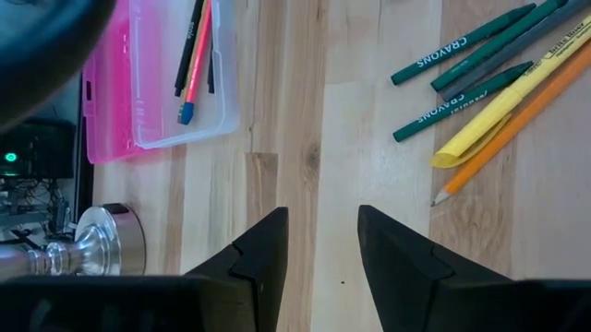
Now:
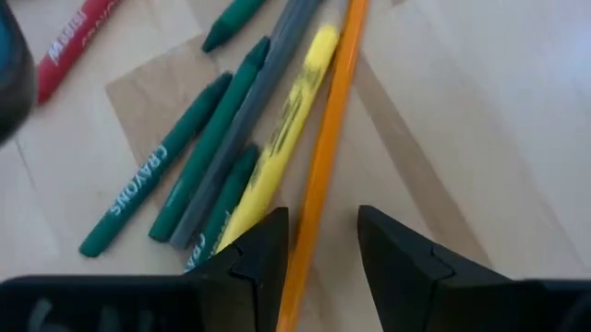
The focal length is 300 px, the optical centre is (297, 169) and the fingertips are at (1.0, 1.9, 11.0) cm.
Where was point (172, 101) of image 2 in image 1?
[479, 11]
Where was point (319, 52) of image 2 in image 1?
out of view
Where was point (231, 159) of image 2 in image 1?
[502, 60]
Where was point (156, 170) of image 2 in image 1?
[454, 50]
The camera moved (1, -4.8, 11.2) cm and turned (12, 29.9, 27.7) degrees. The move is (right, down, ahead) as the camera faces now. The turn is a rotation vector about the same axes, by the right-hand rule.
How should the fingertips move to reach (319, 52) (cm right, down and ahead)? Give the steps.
Match in image 1: out of view, so can't triangulate
Estimated depth: about 10.9 cm
Right of the camera = (x - centre x) * depth / focal length = (319 - 297) * 10.9 / 300 = 0.8 cm
Down from the camera = (y - centre y) * depth / focal length = (52 - 169) * 10.9 / 300 = -4.3 cm
From the fingertips = (right, down, depth) - fingertips = (0.8, -4.3, 10.9) - (1.0, 1.9, 11.0) = (-0.2, -6.2, -0.1) cm
Between the fingers? no
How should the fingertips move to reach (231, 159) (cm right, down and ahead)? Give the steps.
Match in image 1: (502, 60)
Lens distortion: too large to triangulate
Estimated depth: about 11.4 cm
Right of the camera = (x - centre x) * depth / focal length = (231 - 297) * 11.4 / 300 = -2.5 cm
Down from the camera = (y - centre y) * depth / focal length = (159 - 169) * 11.4 / 300 = -0.4 cm
From the fingertips = (right, down, depth) - fingertips = (-2.5, -0.4, 11.4) - (1.0, 1.9, 11.0) = (-3.5, -2.3, 0.4) cm
Between the fingers? no
